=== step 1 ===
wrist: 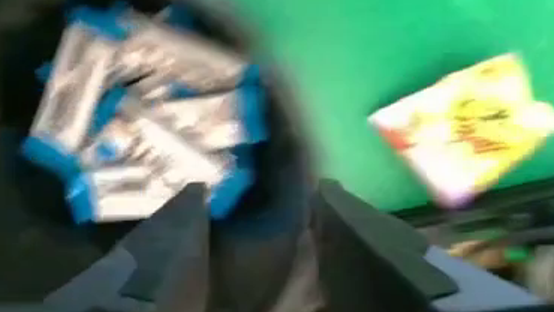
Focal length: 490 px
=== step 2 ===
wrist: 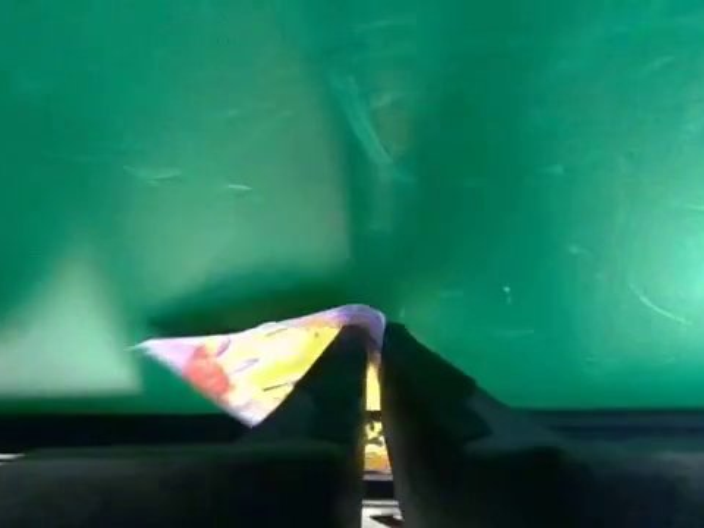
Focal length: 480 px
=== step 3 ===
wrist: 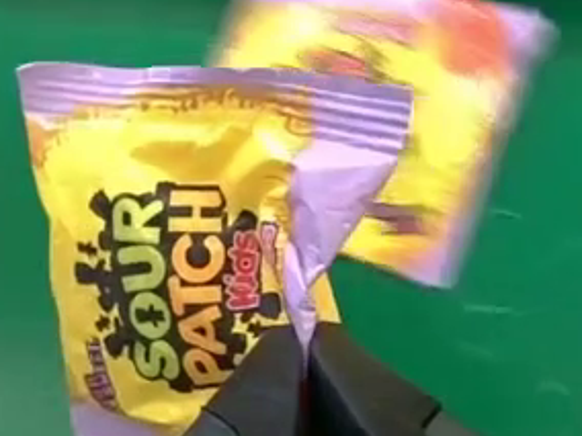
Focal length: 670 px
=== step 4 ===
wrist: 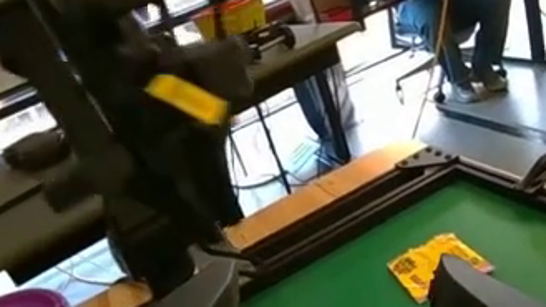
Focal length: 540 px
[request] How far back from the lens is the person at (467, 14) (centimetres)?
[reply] 296.8 cm
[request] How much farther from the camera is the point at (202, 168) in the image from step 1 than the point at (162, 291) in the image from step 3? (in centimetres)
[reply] 16.6 cm
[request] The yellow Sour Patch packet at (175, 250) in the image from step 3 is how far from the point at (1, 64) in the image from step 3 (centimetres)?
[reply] 12.6 cm
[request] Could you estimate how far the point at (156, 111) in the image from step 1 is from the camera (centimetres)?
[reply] 27.3 cm
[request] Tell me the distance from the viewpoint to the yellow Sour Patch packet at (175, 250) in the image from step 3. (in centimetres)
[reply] 11.3 cm
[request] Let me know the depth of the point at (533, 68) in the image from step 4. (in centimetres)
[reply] 324.7 cm
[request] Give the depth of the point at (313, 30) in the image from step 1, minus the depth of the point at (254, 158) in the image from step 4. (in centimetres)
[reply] -293.3 cm
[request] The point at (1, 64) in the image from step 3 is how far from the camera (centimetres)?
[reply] 20.3 cm
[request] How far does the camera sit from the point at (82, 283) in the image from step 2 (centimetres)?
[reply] 11.8 cm
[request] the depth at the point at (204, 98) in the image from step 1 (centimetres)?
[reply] 27.3 cm
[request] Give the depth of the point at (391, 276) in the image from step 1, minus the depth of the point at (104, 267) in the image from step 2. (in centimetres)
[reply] -4.2 cm
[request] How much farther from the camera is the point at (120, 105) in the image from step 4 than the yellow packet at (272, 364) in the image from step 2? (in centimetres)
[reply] 22.7 cm
